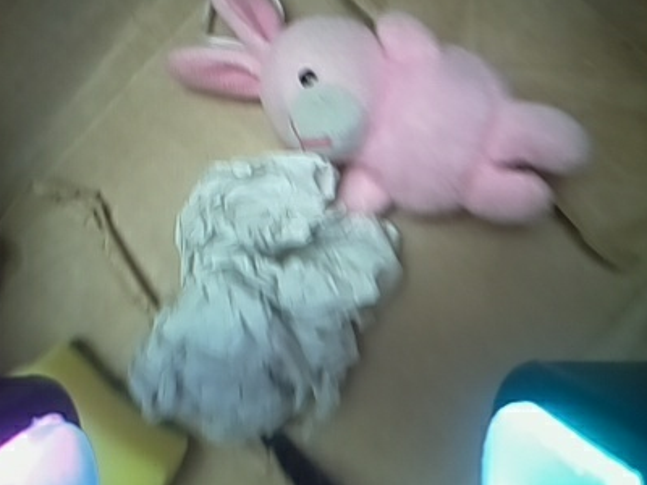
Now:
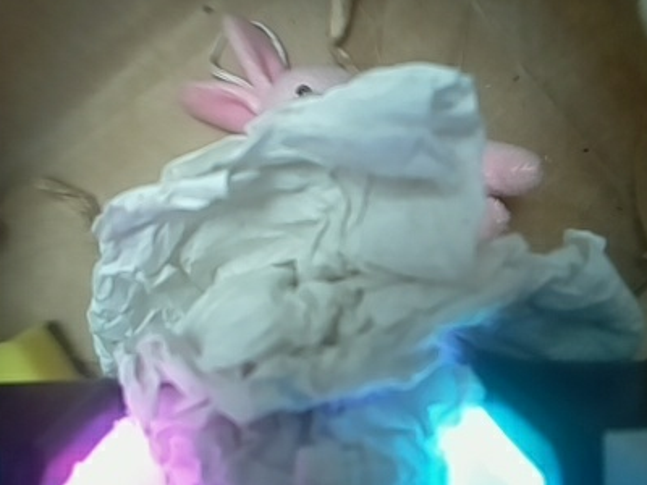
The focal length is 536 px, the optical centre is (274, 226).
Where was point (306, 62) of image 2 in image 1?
[305, 8]
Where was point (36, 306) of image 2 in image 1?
[56, 324]
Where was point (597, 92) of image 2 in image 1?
out of view
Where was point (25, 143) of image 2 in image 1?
[16, 149]
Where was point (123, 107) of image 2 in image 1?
[115, 91]
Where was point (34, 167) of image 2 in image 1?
[31, 174]
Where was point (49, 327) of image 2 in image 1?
[74, 344]
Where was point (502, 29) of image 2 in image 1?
out of view
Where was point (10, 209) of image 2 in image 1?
[13, 224]
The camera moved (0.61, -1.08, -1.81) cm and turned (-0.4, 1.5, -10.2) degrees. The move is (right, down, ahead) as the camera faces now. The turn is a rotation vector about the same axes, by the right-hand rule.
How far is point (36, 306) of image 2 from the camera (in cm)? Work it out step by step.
In image 1: (56, 324)
Lens distortion: small
Without the rotation = (56, 324) rotated by (0.4, -1.5, 10.2) degrees = (26, 279)
Parallax in y = 279 - 306 = -27 px
Pixels from centre = 279 - 226 = 53 px
Depth = (focal length × move down - pixels from centre × move ahead) / parallax = (536 × (-1.08) - 53 × (-1.81)) / (-27) = (-578.88 - (-95.93)) / (-27) = -482.95 / (-27) = 17.9 cm
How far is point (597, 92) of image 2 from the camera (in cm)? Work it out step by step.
In image 1: out of view, so can't triangulate
Depth ≈ 16.9 cm
